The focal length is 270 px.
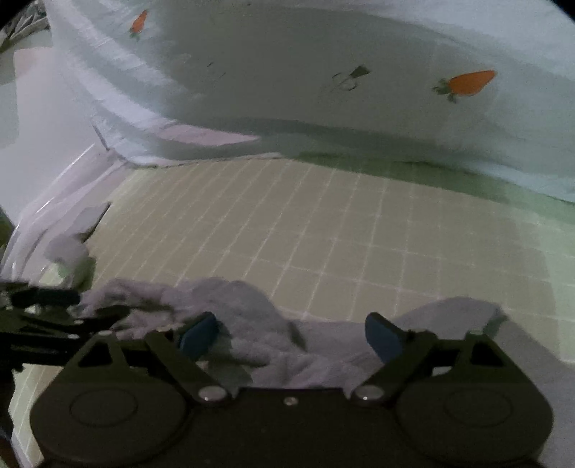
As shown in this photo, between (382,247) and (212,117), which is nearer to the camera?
(382,247)

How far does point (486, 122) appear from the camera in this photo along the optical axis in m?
0.23

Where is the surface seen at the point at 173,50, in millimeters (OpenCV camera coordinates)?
(-170, -280, 270)

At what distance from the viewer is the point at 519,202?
0.27 metres

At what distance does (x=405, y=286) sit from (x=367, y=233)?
7.3 cm

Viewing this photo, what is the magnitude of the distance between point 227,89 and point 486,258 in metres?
0.38

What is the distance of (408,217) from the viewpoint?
0.28 m

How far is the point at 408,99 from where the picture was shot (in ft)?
0.81

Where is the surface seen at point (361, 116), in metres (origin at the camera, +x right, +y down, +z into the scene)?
(0.083, -0.163, 0.293)

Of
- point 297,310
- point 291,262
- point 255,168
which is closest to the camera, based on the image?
point 297,310

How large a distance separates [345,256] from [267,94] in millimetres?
229

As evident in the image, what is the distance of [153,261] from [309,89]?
0.948 ft

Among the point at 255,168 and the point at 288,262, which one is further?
the point at 255,168

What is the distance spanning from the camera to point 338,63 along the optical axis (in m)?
0.24

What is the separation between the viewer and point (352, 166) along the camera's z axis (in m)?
0.35

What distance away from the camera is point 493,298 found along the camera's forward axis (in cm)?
20.2

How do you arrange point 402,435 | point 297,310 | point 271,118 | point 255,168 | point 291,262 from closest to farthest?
1. point 402,435
2. point 297,310
3. point 291,262
4. point 271,118
5. point 255,168

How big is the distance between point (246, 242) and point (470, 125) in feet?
1.00

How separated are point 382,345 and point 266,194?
0.932 ft

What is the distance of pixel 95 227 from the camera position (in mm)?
406

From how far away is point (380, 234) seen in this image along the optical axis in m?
0.27

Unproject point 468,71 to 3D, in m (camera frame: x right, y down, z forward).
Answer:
(0.175, -0.179, 0.180)
